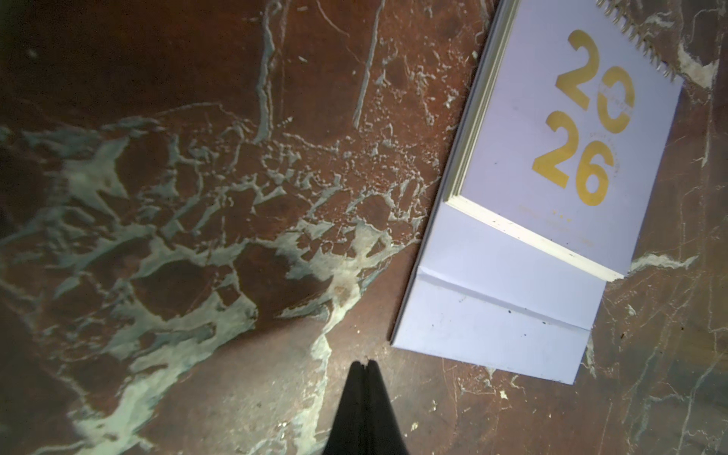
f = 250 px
Question: Is the separation between the spot at pixel (239, 403) and the camera under 17 cm?
Answer: Yes.

Question: Could you work out the distance between the spot at pixel (610, 304) and the spot at pixel (400, 102)? [centimetres]
Answer: 21.8 cm.

Question: Measure the spot at pixel (528, 131) to the spot at pixel (236, 159), straight line. [centimetres]
Answer: 14.5 cm.

Question: If you measured straight from the spot at pixel (239, 403) to the spot at pixel (161, 438) with a ruler, what would you get? [centimetres]
Answer: 2.9 cm.

Question: What is the depth value of the spot at pixel (610, 304)? [centimetres]
Answer: 19.6 cm.

Question: I want to know how far the spot at pixel (528, 131) is from the camera. [centimetres]
Answer: 13.6 cm.

Question: Say the depth of the spot at pixel (253, 387). [centimetres]
Answer: 11.2 cm.

Question: Work out how much farther the spot at pixel (400, 102) lies from the camera than the spot at pixel (236, 159) does. [centimetres]
Answer: 2.2 cm.

